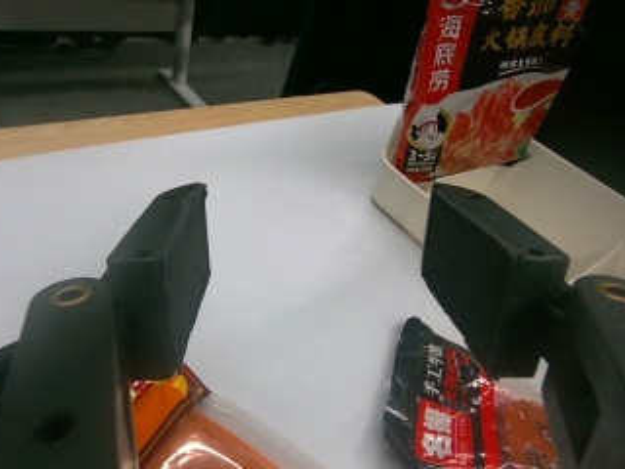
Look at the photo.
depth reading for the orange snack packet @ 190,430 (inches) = 8
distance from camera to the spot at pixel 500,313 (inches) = 3
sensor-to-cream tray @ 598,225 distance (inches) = 16
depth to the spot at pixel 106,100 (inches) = 65
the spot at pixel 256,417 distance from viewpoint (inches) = 9
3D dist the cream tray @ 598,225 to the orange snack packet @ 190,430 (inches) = 15
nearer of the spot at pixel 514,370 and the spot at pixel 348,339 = spot at pixel 514,370
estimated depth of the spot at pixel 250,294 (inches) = 12
